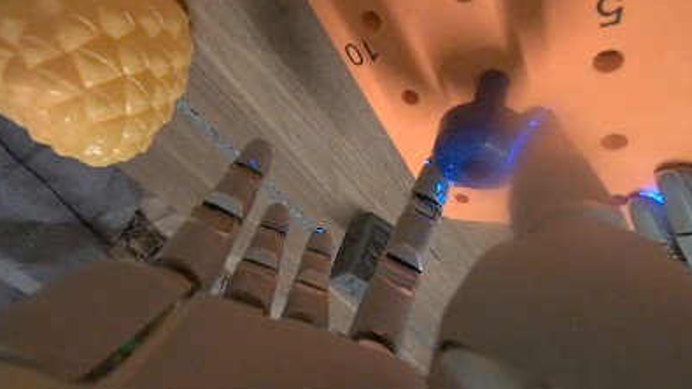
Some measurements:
Straight-line distance, the surface at (42, 44) to the small blue peg toy seen at (484, 142): 18 cm.
In this image, the depth of the small blue peg toy seen at (484, 142) is roughly 14 cm.
Of the two, the surface at (183, 179) and the surface at (42, 44), the one nearest the camera is the surface at (42, 44).
Judging by eye, the surface at (349, 34) is 18 cm from the camera.
The distance between the camera and the surface at (284, 84) comes out to 24 cm.
The image puts the surface at (193, 6) at a depth of 22 cm.
The camera depth at the surface at (163, 172) is 44 cm.
Relative to the camera, the surface at (197, 142) sits at a depth of 35 cm.
